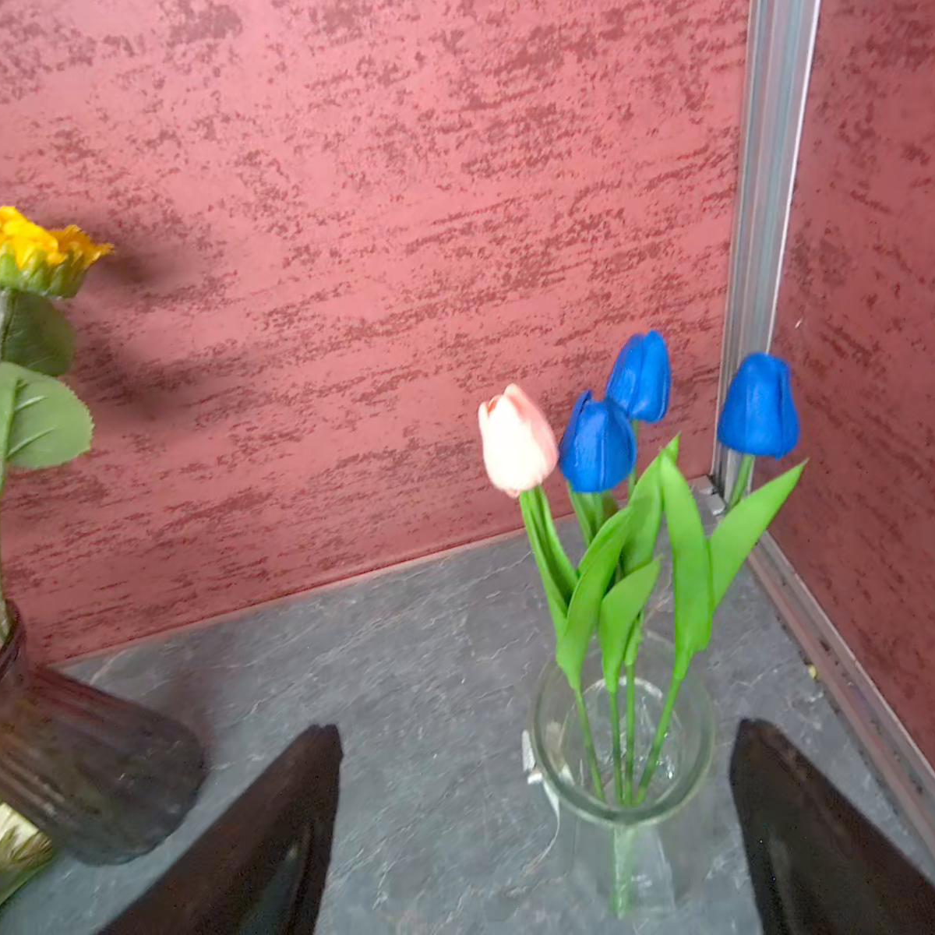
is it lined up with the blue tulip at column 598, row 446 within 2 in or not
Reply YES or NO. YES.
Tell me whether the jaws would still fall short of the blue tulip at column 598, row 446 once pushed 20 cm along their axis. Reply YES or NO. NO.
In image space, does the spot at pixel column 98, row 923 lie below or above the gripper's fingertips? Below.
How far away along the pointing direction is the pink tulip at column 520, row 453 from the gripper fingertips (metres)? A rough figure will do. 0.15 m.
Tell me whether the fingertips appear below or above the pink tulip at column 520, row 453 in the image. Below.
